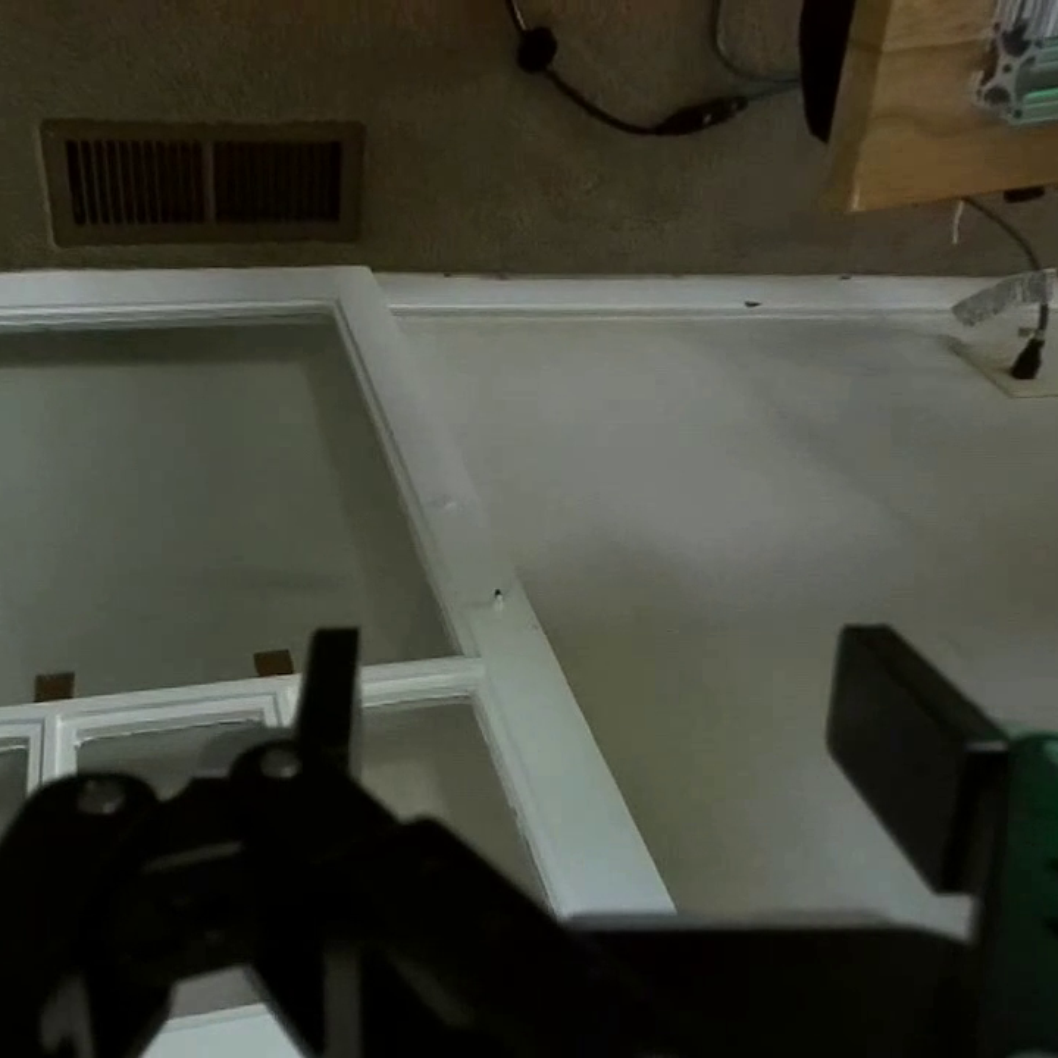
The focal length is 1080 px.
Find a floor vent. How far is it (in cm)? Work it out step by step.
Position in the image: (152, 181)
Edges: (47, 182), (360, 182)
Apparent span = 360 - 47 = 313 px
Real span ~ 32.6 cm
Depth = focal length * real span / apparent span = 1080 * 32.6 / 313 = 112.5 cm
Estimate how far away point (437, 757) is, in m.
0.688
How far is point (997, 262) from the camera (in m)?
1.422
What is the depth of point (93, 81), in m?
1.060
